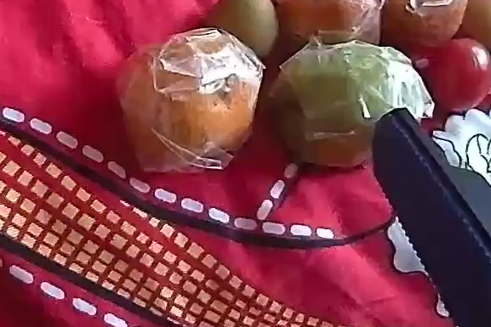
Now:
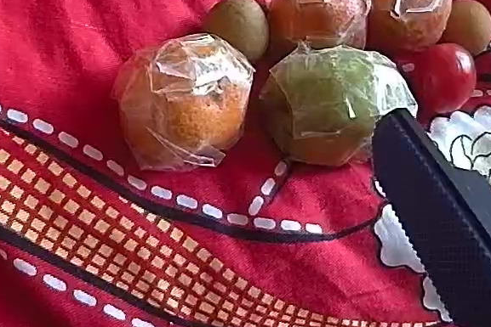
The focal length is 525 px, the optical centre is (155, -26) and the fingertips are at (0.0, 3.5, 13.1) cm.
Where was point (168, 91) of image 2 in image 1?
[173, 90]
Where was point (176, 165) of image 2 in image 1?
[181, 166]
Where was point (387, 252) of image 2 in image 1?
[401, 257]
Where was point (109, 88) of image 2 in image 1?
[111, 86]
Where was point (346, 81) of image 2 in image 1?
[361, 78]
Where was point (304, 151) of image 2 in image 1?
[316, 152]
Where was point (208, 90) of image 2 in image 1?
[216, 88]
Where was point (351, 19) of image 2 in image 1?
[364, 12]
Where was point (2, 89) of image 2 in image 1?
out of view
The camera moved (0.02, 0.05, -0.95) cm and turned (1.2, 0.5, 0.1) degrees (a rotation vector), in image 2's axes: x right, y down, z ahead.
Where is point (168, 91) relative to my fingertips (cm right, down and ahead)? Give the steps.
Same point in image 1: (173, 90)
Lens distortion: too large to triangulate
Depth ≈ 14.9 cm
Right of the camera = (x - centre x) · depth / focal length = (168 - 155) · 14.9 / 525 = 0.4 cm
Down from the camera = (y - centre y) · depth / focal length = (91 - (-26)) · 14.9 / 525 = 3.3 cm
Offset = (right, down, depth) - fingertips = (0.4, 3.3, 14.9) - (0.0, 3.5, 13.1) = (0.4, -0.2, 1.8) cm
Would closing now pinch that exact spot? no
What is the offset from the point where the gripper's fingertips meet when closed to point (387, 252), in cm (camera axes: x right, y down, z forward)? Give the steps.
Same point in image 1: (401, 257)
Lens distortion: too large to triangulate
Depth ≈ 14.4 cm
Right of the camera ≈ 7.7 cm
Down from the camera ≈ 9.2 cm
Offset = (right, down, depth) - fingertips = (7.7, 9.2, 14.4) - (0.0, 3.5, 13.1) = (7.7, 5.7, 1.3) cm
Would closing now pinch that exact spot? no
